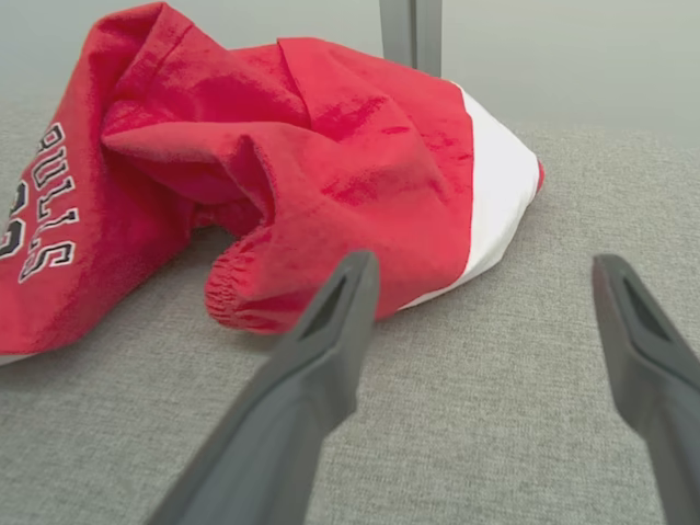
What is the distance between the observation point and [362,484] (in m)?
0.18

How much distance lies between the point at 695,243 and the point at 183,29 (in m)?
0.26

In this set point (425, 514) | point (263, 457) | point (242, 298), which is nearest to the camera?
point (263, 457)

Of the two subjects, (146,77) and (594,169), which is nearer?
(146,77)

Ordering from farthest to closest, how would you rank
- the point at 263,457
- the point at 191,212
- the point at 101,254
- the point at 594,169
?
the point at 594,169
the point at 191,212
the point at 101,254
the point at 263,457

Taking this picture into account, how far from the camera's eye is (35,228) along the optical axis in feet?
0.76

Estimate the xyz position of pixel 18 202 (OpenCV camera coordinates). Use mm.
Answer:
(-130, -25, 243)

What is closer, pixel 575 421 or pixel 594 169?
pixel 575 421

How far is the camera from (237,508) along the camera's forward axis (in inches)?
2.62

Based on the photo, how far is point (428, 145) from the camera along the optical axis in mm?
256

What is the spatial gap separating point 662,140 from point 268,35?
1.745 ft

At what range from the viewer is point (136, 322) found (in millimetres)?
248

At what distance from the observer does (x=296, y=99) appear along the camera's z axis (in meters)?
0.26

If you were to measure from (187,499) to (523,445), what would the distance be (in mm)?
144

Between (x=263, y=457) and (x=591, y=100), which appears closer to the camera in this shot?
(x=263, y=457)

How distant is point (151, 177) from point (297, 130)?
7.6 cm

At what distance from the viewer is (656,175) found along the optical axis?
0.31 m

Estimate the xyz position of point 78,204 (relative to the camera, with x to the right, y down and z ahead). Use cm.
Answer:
(-9.8, -2.2, 22.2)

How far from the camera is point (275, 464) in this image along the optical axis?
0.07 metres

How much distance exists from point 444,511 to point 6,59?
0.96 m

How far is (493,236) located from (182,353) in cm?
13.5

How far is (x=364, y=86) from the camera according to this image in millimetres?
249

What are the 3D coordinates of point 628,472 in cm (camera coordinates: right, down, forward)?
(9.2, 7.1, 17.0)
